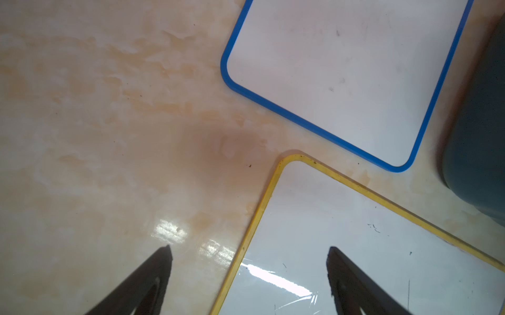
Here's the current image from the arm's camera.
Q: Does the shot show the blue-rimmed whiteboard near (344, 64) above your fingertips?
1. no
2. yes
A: 2
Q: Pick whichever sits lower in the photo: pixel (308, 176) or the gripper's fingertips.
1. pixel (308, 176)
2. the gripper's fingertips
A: 2
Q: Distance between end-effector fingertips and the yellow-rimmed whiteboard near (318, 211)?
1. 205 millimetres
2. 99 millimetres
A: 2
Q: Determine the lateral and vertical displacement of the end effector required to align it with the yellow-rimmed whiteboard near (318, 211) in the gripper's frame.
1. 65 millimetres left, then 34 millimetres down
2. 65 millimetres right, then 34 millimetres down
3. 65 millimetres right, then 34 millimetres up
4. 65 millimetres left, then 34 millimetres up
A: 2
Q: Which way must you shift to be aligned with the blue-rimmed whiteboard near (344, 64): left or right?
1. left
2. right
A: 2
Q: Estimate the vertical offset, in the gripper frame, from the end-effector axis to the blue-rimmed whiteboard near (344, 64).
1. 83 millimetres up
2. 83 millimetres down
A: 1
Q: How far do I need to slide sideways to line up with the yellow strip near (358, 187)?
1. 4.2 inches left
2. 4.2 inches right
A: 2
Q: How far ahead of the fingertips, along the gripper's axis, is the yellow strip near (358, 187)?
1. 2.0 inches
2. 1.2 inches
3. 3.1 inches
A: 3
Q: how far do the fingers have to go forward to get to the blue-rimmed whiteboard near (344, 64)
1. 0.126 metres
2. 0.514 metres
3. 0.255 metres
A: 1
